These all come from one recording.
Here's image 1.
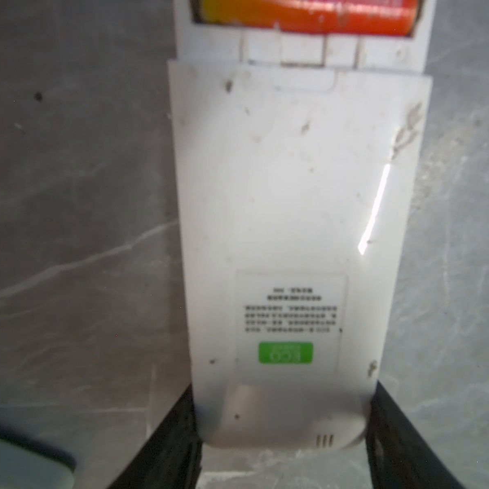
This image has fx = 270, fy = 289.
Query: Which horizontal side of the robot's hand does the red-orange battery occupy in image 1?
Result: Right.
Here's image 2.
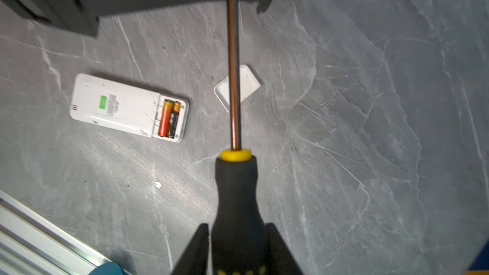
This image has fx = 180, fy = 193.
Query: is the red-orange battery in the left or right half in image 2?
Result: Left.
